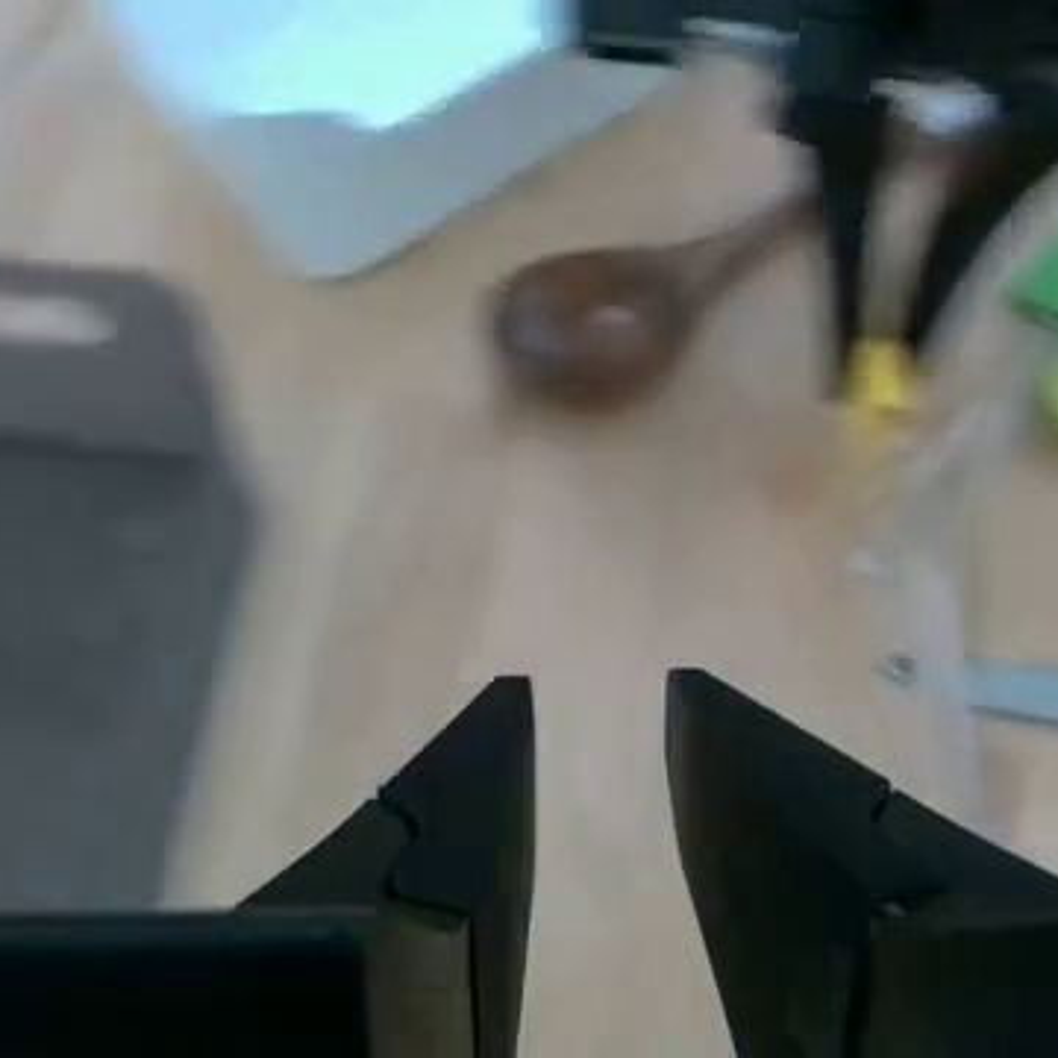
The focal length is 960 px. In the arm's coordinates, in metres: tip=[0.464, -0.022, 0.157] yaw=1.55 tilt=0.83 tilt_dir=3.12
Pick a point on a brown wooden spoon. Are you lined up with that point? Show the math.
Brown wooden spoon: at (589, 312)
Spot straight below the gripper: (547, 888)
Gap right in the image ≈ 0.017 m
Gap up in the image ≈ 0.171 m
Image right, in the arm's axes = (cos(yaw), sin(yaw)) = (cos(1.55), sin(1.55)) = (0.021, 1.000)
Image up, in the arm's axes = (-sin(yaw), cos(yaw)) = (-1.000, 0.021)
Move = gap right × image right + gap up × image up = 0.017 × (0.021, 1.000) + 0.171 × (-1.000, 0.021) = (-0.171, 0.021) m
Goal = tip + move = (0.464, -0.022) + (-0.171, 0.021) = (0.293, -0.001) m
Length of the move = √((-0.171)² + 0.021²) = 0.172 m
Lined up (within 0.02 m)? 0.172 ≥ 0.02, so no
